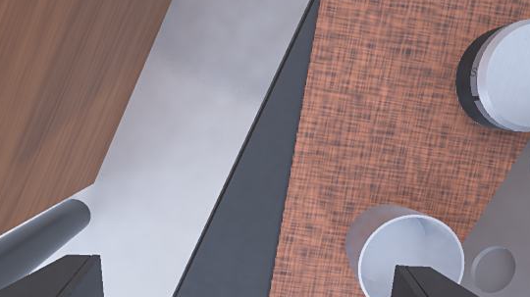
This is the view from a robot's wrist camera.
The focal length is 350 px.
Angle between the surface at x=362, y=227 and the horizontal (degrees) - 84°
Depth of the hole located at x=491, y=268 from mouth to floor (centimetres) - 0.4 centimeters
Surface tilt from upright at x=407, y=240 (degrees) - 90°
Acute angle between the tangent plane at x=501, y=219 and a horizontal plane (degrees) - 90°
